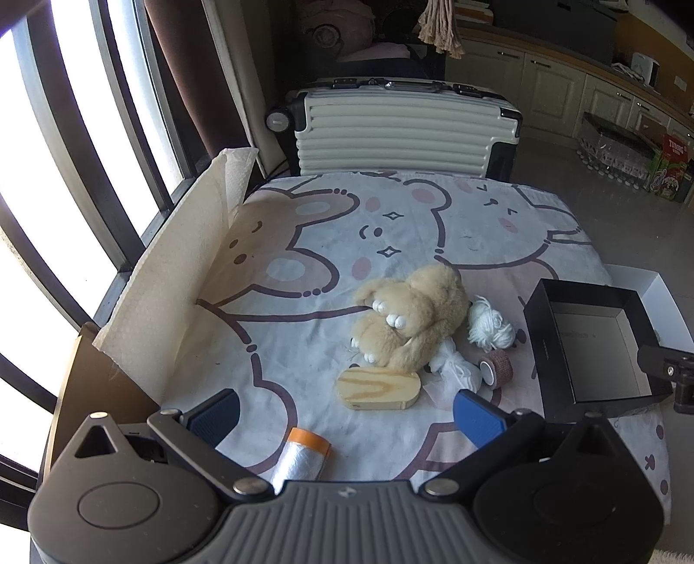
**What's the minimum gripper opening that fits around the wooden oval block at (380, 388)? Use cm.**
4.7 centimeters, roughly.

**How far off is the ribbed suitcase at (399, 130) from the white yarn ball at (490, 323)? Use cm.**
Approximately 44.8 centimeters.

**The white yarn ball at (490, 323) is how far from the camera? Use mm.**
361 millimeters.

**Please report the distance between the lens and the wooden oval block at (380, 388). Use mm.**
I'd estimate 350 millimeters.

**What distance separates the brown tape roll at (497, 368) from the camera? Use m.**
Approximately 0.333 meters.

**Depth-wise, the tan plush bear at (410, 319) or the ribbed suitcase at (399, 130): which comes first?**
I'd say the tan plush bear.

